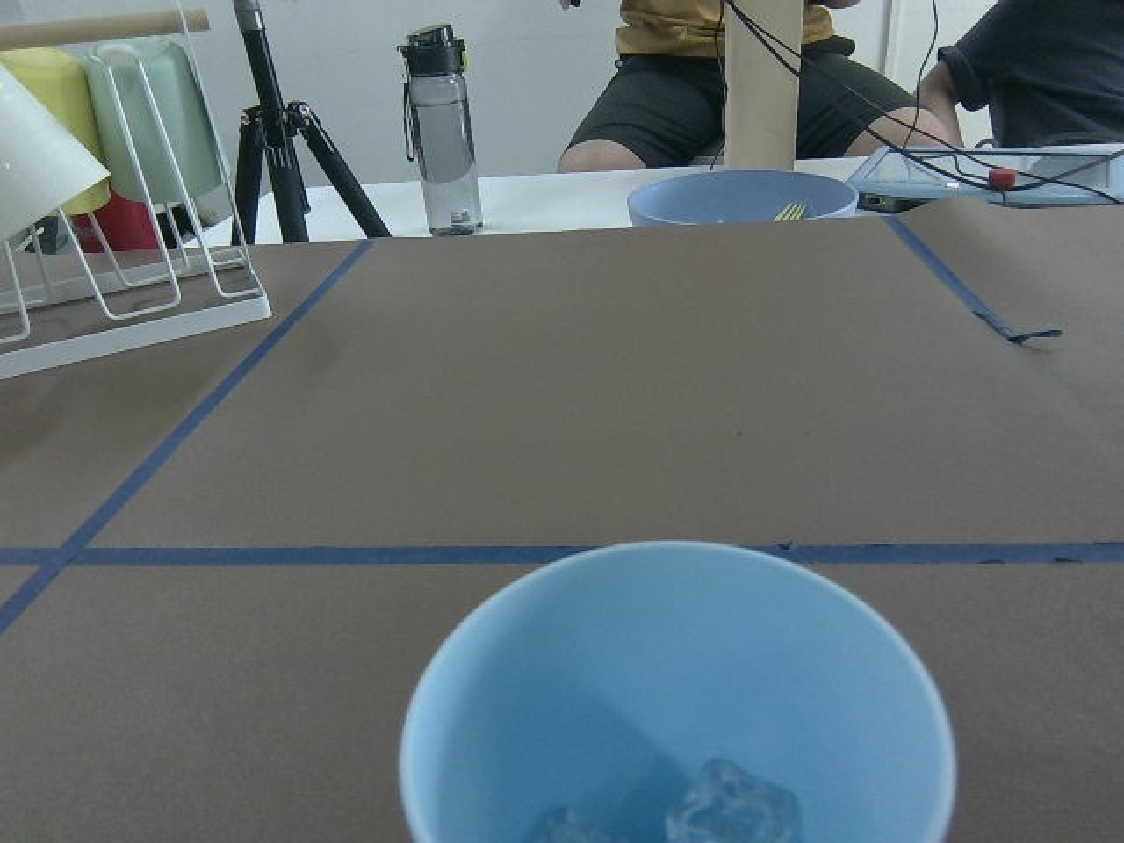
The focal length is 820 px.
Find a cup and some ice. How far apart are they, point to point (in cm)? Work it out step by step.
Cup: at (626, 666), depth ≈ 15.4 cm
Ice: at (731, 806), depth ≈ 15.9 cm
Gap across the image ≈ 3.6 cm
Depth gap = 15.9 − 15.4 = 0.5 cm
Total distance = √(gap across the image² + depth gap²) = √(3.6² + 0.5²) = 3.6 cm
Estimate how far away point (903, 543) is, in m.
0.282
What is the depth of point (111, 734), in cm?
23.3
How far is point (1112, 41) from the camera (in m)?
1.438
